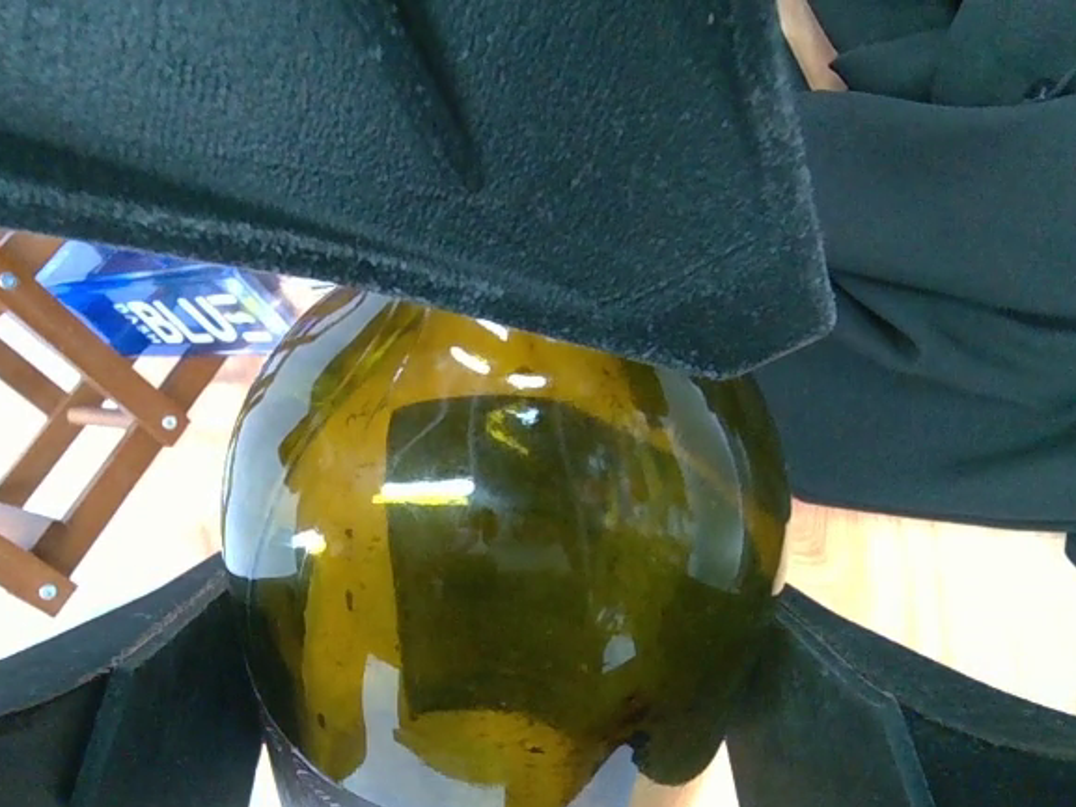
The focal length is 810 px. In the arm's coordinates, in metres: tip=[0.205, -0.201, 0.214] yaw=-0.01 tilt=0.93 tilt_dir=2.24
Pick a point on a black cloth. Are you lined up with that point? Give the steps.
Black cloth: pixel (1035, 390)
Spot straight below the gripper: (824, 441)
Offset right in the picture ≈ 0.061 m
Offset up in the picture ≈ 0.025 m
Picture right, in the arm's axes = (cos(yaw), sin(yaw)) = (cos(-0.01), sin(-0.01)) = (1.000, -0.010)
Picture up, in the arm's axes = (-sin(yaw), cos(yaw)) = (0.010, 1.000)
Move = offset right · picture right + offset up · picture up = 0.061 · (1.000, -0.010) + 0.025 · (0.010, 1.000) = (0.061, 0.024) m
New position = tip + move = (0.205, -0.201) + (0.061, 0.024) = (0.266, -0.177) m
Length of the move = √(0.061² + 0.024²) = 0.066 m
Lined up (within 0.02 m)? 0.066 ≥ 0.02, so no
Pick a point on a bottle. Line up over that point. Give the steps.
Bottle: pixel (504, 504)
Spot straight below the gripper: (824, 441)
Offset right in the picture ≈ 0.041 m, ignoring height (the point only appears left of the landing spot because of the viewpoint)
Offset up in the picture ≈ 0.027 m, ignoring height (the point only appears below the landing spot because of the viewpoint)
Picture right, in the arm's axes = (cos(yaw), sin(yaw)) = (cos(-0.01), sin(-0.01)) = (1.000, -0.010)
Picture up, in the arm's axes = (-sin(yaw), cos(yaw)) = (0.010, 1.000)
Move = offset right · picture right + offset up · picture up = 0.041 · (1.000, -0.010) + 0.027 · (0.010, 1.000) = (0.041, 0.027) m
New position = tip + move = (0.205, -0.201) + (0.041, 0.027) = (0.246, -0.174) m
Length of the move = √(0.041² + 0.027²) = 0.049 m
Lined up before the move (within 0.02 m)? 0.049 ≥ 0.02, so no
